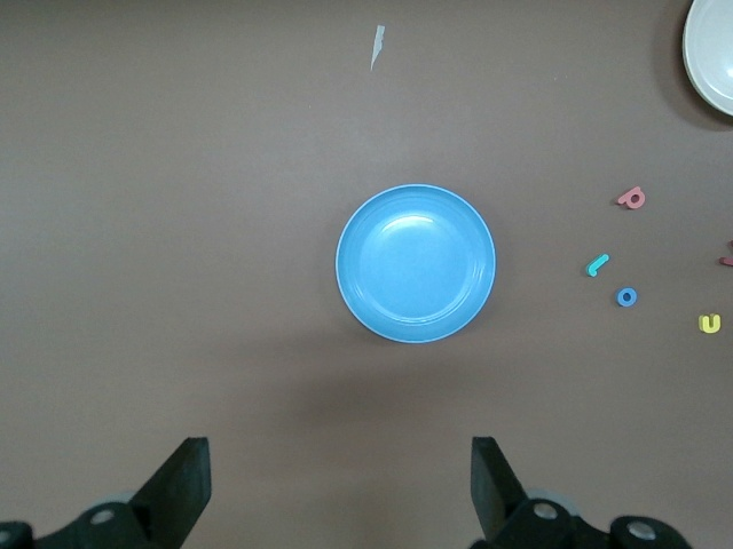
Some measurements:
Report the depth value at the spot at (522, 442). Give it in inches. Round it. Close to 24 inches.
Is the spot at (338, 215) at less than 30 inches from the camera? Yes.
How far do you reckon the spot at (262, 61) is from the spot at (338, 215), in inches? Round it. roughly 8 inches
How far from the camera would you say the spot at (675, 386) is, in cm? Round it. 59 centimeters, roughly.
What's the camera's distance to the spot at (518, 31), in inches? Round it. About 21 inches.
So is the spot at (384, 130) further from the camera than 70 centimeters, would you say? No.
